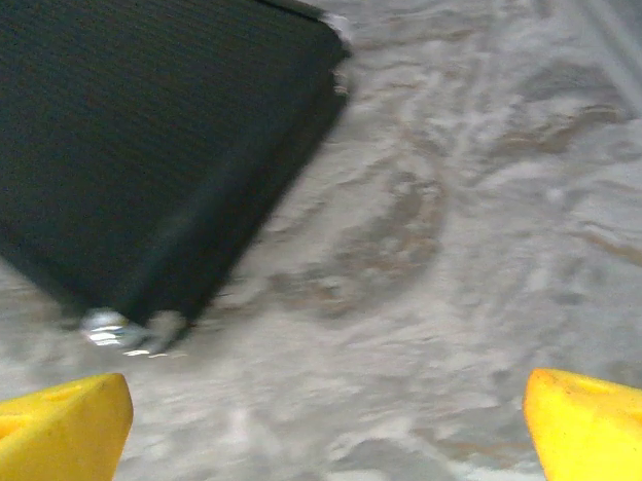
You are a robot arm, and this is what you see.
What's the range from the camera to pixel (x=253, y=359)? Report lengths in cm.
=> 22.0 cm
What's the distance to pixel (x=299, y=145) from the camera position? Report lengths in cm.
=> 22.8 cm
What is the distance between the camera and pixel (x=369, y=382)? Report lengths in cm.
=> 20.8 cm
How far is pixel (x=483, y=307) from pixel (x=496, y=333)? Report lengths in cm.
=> 1.5 cm
